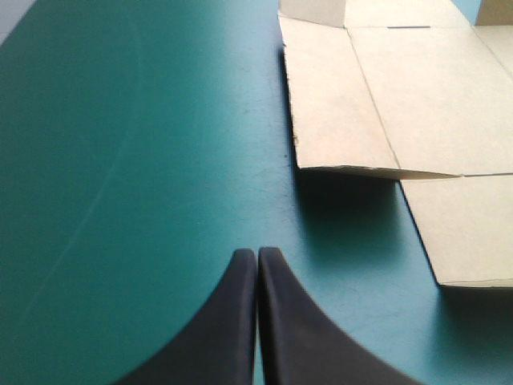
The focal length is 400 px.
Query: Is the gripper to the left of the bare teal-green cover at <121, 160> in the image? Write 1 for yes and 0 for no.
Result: 0
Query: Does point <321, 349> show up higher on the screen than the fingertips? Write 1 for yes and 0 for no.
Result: 0
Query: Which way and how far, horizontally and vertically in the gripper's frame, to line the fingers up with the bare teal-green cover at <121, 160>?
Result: left by 122 millimetres, then down by 49 millimetres
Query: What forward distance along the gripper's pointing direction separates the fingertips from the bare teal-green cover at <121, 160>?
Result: 249 millimetres
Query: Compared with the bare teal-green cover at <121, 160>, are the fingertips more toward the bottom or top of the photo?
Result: bottom
